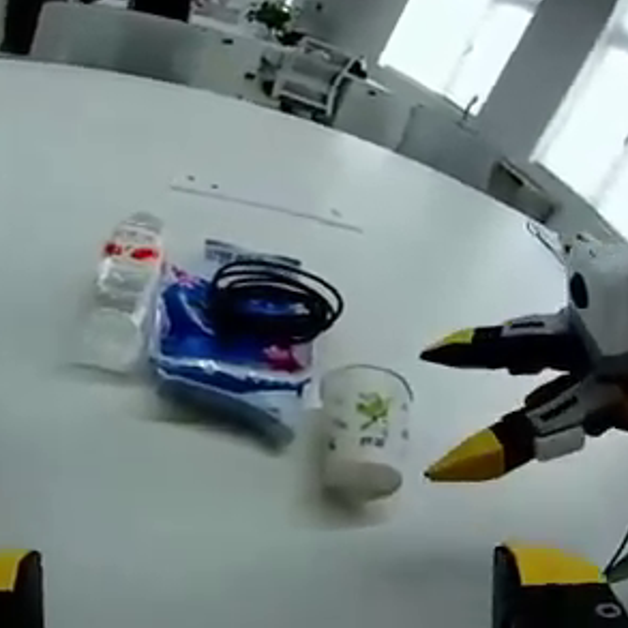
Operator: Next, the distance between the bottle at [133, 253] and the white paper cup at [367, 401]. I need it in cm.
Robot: roughly 20.3 cm
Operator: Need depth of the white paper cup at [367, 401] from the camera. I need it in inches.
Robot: 12.1 in from the camera.
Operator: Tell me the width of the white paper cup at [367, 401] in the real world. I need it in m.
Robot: About 0.057 m across.
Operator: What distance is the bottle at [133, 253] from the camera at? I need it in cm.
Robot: Roughly 32.7 cm.
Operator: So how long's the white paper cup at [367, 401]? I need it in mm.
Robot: Maybe 96 mm.
